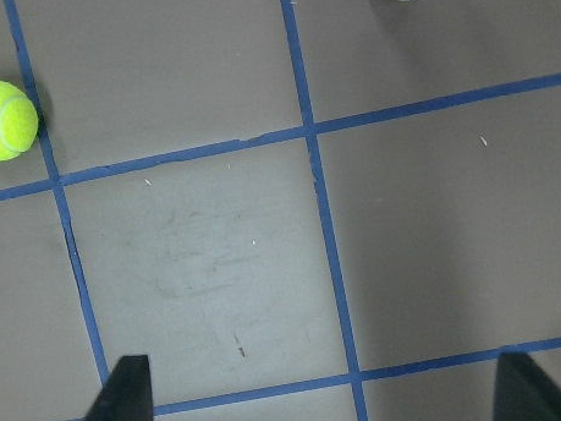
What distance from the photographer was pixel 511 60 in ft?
1.63

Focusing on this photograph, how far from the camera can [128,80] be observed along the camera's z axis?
51.5 cm

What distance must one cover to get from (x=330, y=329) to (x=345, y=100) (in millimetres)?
212

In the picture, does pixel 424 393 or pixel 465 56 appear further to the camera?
pixel 424 393

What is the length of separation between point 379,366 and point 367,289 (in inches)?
3.03

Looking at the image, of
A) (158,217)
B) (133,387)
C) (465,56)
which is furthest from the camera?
(158,217)

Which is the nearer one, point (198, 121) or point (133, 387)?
point (133, 387)

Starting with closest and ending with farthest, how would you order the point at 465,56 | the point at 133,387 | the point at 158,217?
the point at 133,387 < the point at 465,56 < the point at 158,217

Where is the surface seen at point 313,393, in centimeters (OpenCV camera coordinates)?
(3.2, 17.7, 54.8)

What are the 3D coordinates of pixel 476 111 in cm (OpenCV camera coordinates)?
(17.1, -8.6, 50.4)

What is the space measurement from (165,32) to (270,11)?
0.309 feet

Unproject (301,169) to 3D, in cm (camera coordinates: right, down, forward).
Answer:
(1.9, -3.7, 51.9)

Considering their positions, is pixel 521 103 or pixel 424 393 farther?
pixel 424 393

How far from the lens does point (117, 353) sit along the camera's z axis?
55.2cm

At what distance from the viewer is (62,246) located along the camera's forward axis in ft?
1.77

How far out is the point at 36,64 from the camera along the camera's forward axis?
1.695 feet

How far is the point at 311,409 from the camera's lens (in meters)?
0.55

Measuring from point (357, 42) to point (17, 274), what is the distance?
38.2 cm

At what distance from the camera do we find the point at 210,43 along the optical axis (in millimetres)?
507

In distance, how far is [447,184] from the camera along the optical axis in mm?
514

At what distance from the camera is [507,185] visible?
0.51 meters

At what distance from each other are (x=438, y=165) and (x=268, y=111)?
0.522ft

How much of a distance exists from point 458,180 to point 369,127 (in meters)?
0.09
